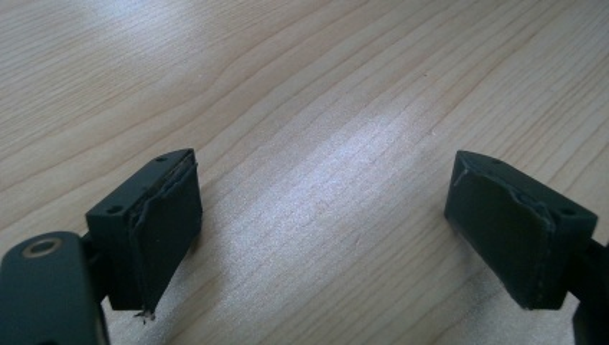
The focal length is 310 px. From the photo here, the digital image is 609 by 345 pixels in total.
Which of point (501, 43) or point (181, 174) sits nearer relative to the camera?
point (181, 174)

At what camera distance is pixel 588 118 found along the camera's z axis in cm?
12.2

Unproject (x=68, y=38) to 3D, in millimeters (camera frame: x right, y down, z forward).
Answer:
(-102, -58, 133)

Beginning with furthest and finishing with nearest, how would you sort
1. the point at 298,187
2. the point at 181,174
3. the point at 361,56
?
the point at 361,56 → the point at 298,187 → the point at 181,174

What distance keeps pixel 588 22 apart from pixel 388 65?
3.99 inches

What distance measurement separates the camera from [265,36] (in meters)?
0.14

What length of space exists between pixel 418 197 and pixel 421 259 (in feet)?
0.07

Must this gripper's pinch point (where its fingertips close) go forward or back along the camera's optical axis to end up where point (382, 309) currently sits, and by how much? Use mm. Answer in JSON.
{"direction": "back", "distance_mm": 20}

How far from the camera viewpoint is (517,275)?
6.4 centimetres

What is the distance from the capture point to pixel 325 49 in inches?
5.26

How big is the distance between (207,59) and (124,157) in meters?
0.05

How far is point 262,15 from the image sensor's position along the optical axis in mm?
141

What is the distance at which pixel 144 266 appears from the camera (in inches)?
2.54

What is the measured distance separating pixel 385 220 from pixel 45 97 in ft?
0.45

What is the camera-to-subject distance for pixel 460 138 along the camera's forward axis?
11.7 centimetres

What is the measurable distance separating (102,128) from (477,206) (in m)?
0.13

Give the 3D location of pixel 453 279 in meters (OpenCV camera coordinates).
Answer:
(0.046, 0.033, 0.096)

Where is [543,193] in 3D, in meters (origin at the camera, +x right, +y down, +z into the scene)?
(0.048, 0.004, 0.062)

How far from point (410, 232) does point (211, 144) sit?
0.247 ft

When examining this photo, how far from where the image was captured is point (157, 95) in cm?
12.1

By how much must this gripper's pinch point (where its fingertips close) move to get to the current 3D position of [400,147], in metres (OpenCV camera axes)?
(0.025, -0.011, 0.003)

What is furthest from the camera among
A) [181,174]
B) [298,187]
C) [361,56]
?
[361,56]

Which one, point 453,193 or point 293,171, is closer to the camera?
point 453,193

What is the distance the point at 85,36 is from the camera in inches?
5.25

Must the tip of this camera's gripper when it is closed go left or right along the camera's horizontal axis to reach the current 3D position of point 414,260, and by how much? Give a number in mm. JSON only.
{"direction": "right", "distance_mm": 25}

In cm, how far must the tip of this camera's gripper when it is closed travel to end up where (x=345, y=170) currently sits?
0.5
